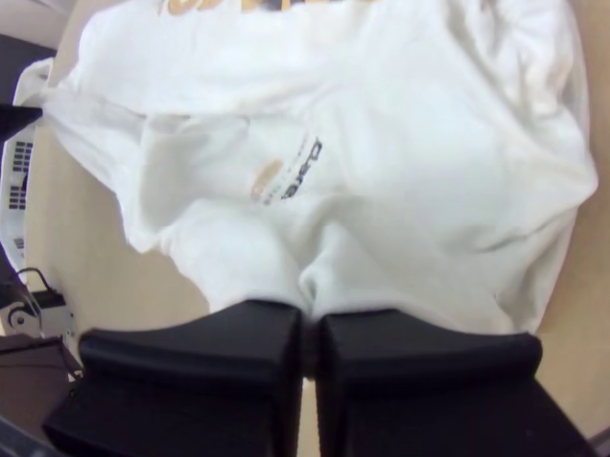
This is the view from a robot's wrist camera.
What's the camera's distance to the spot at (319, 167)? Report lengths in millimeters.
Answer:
203 millimeters.
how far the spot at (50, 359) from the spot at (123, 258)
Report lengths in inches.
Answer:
14.0 inches.
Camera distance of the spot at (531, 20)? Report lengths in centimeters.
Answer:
13.1 centimeters.
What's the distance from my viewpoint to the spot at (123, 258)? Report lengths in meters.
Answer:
0.339 meters.
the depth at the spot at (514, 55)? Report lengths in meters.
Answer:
0.142 meters.
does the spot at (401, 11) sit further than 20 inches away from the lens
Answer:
No.
